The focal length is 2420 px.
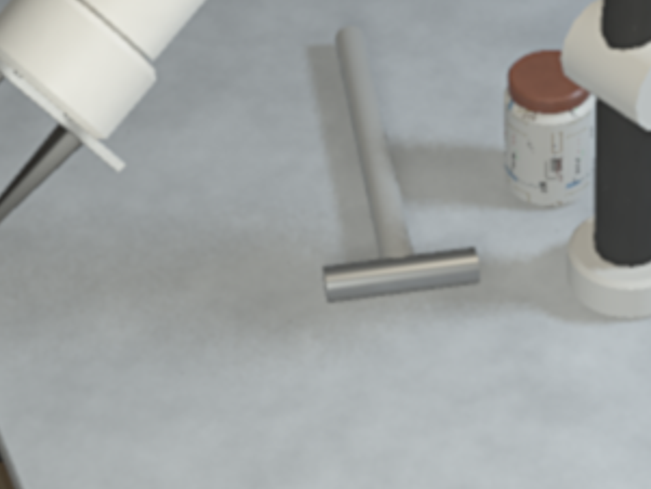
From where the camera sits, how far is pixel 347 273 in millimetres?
1722

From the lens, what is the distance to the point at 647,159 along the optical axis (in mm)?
1630

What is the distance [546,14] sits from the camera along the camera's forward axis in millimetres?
1978

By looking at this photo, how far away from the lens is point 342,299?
1727 mm

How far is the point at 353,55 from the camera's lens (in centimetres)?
191.1

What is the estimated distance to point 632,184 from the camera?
164.3cm

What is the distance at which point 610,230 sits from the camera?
1677 mm

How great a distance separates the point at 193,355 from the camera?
1.705m

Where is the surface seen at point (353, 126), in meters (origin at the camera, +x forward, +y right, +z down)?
(1.860, 0.022, -0.090)

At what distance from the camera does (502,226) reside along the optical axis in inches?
70.37

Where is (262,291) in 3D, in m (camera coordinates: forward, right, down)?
(1.751, -0.045, 0.034)
